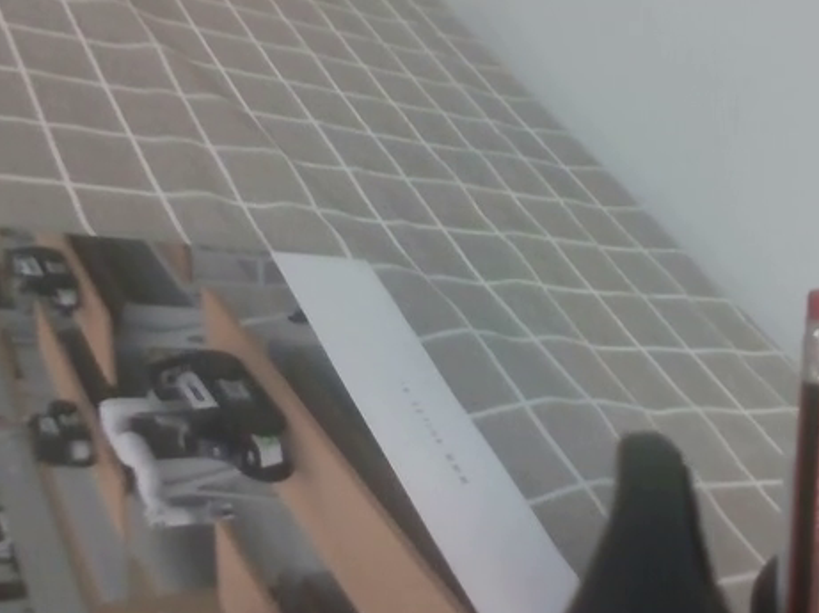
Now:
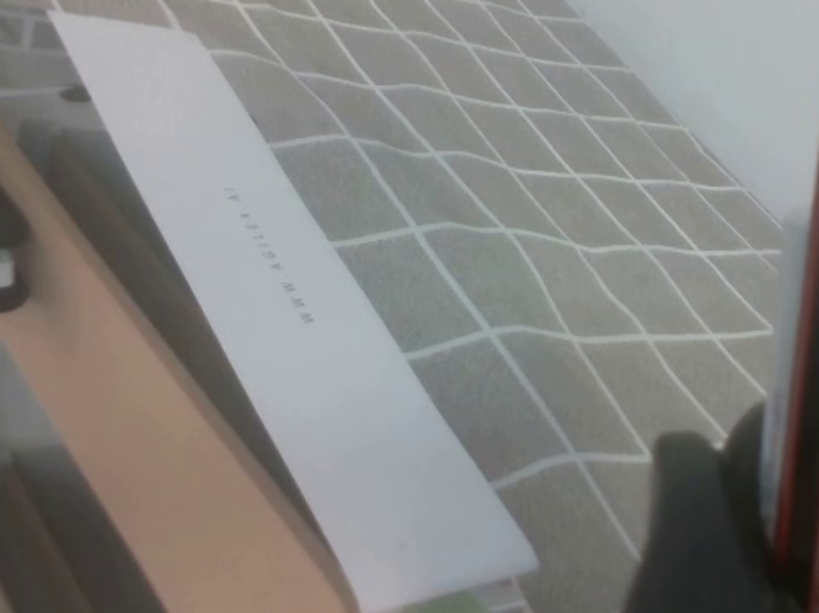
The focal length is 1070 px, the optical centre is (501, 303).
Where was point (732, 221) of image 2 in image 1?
[771, 383]
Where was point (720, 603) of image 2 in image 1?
on the gripper
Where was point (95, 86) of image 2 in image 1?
[308, 310]
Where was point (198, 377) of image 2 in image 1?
[401, 525]
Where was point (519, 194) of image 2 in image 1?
[599, 369]
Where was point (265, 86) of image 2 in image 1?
[409, 291]
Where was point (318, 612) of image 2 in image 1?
out of view
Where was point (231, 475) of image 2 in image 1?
[430, 593]
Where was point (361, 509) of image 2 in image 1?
out of view
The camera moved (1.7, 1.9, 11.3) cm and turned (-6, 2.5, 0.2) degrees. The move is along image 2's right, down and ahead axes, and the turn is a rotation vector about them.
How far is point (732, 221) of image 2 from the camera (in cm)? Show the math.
Match in image 1: (771, 383)
Lens distortion: small
Corrected for the turn = (771, 383) rotated by (6, -2.5, -0.2) degrees = (721, 270)
Shift in y = 270 − 221 = 49 px
Pixels from centre = 270 − 303 = -33 px
Depth = (focal length × move down − pixels from centre × move ahead) / shift = (1070 × 1.9 − (-33) × 11.3) / 49 = (2033 − (-372.9)) / 49 = 2405.9 / 49 = 49.1 cm
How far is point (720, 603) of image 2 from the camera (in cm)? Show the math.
Match in image 1: it moves with the camera, so can't triangulate
Depth ≈ 7.6 cm
